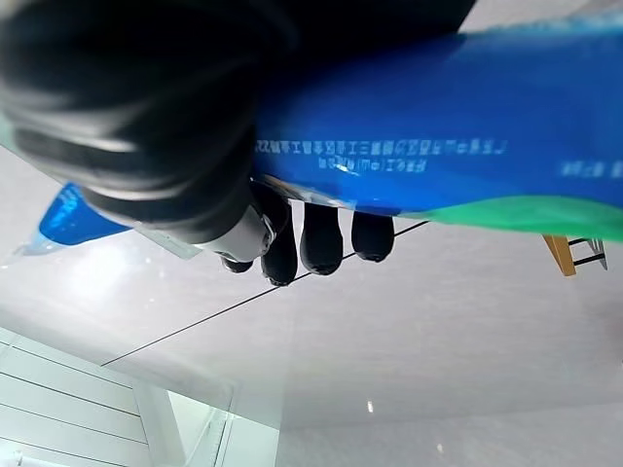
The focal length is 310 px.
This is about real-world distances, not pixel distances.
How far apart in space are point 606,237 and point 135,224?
11.1 cm

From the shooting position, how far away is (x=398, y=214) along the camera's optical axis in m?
0.083

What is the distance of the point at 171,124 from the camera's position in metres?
0.059

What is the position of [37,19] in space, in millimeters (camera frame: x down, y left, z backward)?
(-34, 38, -45)

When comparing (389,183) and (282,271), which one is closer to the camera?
(389,183)

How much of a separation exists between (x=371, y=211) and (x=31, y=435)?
1535 mm

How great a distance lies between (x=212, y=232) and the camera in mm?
88

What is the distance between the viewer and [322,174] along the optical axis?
3.20 inches

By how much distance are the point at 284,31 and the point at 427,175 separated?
0.142ft

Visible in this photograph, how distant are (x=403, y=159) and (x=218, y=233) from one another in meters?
0.054

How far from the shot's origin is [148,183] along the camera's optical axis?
0.065 m

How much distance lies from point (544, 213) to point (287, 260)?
9.5 cm

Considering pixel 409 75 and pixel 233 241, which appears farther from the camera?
pixel 233 241

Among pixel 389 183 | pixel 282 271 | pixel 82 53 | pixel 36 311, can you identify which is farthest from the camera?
pixel 36 311

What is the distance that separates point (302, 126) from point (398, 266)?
1.697 feet

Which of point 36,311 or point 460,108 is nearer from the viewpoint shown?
point 460,108

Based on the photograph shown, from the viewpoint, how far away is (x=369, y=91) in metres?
0.069

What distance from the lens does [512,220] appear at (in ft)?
0.230

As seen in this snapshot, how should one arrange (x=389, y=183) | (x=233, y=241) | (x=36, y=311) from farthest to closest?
(x=36, y=311), (x=233, y=241), (x=389, y=183)

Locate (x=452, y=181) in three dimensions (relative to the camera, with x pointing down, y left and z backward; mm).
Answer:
(-14, -34, -67)

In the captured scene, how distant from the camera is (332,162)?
0.078 meters

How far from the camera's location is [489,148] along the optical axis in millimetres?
60

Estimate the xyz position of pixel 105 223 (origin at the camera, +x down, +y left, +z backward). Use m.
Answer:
(-0.011, 0.083, -0.136)
